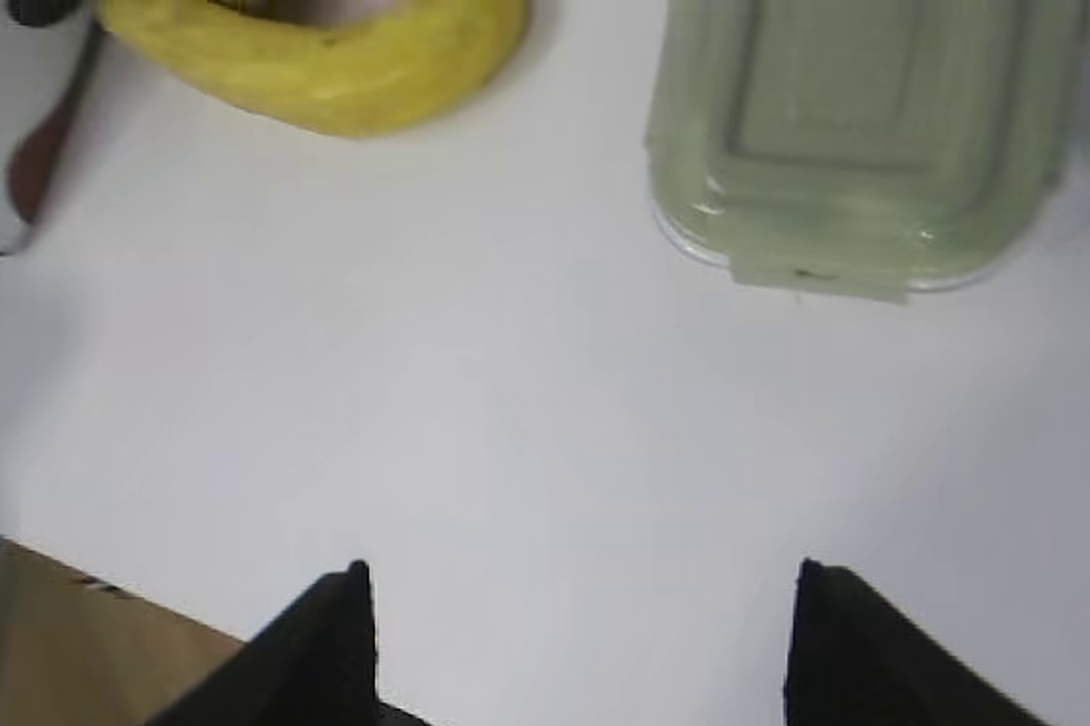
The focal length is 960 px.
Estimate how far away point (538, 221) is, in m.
0.34
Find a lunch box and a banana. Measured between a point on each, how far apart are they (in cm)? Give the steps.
Lunch box: pixel (866, 127), depth ≈ 24.3 cm
Banana: pixel (329, 59), depth ≈ 32.8 cm
Difference across the image ≈ 16.6 cm
Depth difference = 32.8 - 24.3 = 8.5 cm
Total distance = sqrt(difference across the image^2 + depth difference^2) = sqrt(16.6^2 + 8.5^2) = 18.6 cm
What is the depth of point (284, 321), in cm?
37.6
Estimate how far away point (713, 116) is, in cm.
25.6
